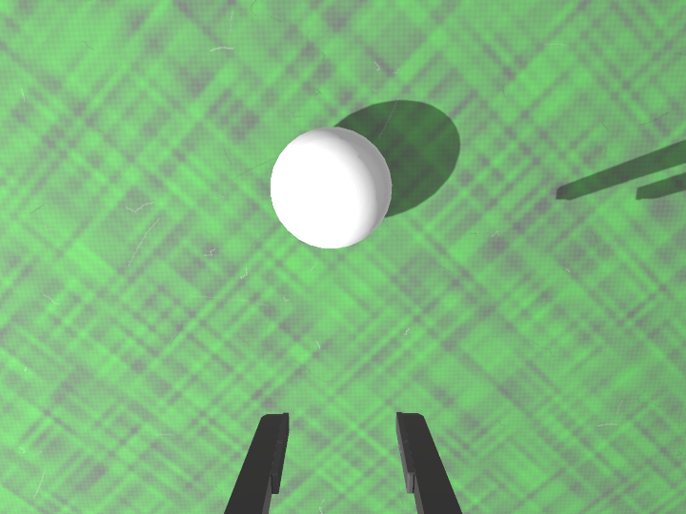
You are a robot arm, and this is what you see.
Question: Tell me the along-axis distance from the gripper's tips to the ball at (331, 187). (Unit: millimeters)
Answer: About 60 mm

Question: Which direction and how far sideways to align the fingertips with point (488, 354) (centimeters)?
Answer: 6.3 cm right

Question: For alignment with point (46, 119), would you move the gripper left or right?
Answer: Left

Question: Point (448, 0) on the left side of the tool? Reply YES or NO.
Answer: NO

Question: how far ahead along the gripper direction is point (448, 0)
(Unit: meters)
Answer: About 0.102 m

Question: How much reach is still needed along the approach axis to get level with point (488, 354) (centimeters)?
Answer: About 10.3 cm

